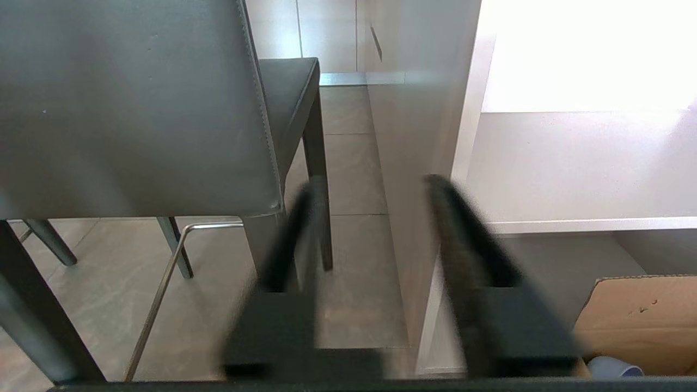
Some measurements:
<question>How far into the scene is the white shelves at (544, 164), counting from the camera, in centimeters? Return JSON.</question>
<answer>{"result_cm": 49.9}</answer>
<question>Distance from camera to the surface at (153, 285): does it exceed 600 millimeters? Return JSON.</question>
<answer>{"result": true}</answer>
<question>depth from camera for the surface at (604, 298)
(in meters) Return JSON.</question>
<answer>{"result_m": 0.482}</answer>
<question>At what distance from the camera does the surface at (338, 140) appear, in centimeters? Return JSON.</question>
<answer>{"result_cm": 153.8}</answer>
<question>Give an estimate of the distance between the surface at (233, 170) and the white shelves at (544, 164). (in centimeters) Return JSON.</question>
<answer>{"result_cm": 43.2}</answer>
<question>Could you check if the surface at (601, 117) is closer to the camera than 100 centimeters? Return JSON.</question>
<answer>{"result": true}</answer>
